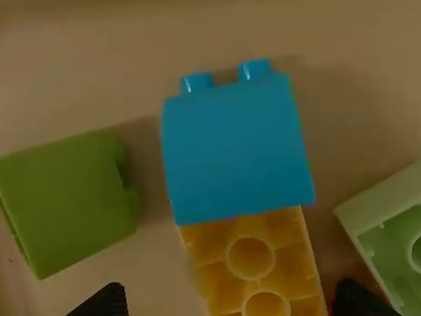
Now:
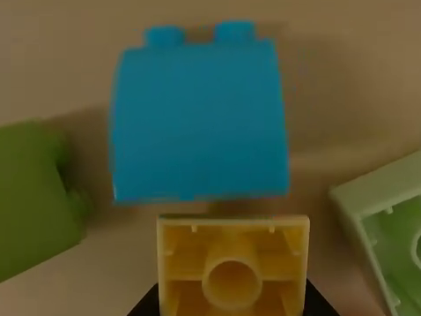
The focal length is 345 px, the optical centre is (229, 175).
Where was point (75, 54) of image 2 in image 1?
[127, 79]
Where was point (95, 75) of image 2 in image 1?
[143, 97]
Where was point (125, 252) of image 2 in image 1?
[167, 246]
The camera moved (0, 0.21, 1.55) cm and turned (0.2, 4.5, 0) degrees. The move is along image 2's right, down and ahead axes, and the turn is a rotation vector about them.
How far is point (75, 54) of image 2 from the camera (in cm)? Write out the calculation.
Match in image 1: (127, 79)
Lens distortion: small
Corrected for the turn = (127, 79) rotated by (-0.2, -4.5, 0) degrees = (97, 78)
Disparity in y = 78 - 54 = 24 px
Pixels from centre = 78 - 175 = -97 px
Depth = (focal length · move down - pixels from centre · move ahead) / disparity = (345 · 0.21 - (-97) · 1.55) / 24 = (72.45 - (-150.35)) / 24 = 222.8 / 24 = 9.3 cm
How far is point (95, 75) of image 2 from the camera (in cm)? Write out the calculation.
Match in image 1: (143, 97)
Lens distortion: small
Corrected for the turn = (143, 97) rotated by (-0.2, -4.5, 0) degrees = (114, 96)
Disparity in y = 96 - 75 = 21 px
Pixels from centre = 96 - 175 = -79 px
Depth = (focal length · move down - pixels from centre · move ahead) / disparity = (345 · 0.21 - (-79) · 1.55) / 21 = (72.45 - (-122.45)) / 21 = 194.9 / 21 = 9.3 cm
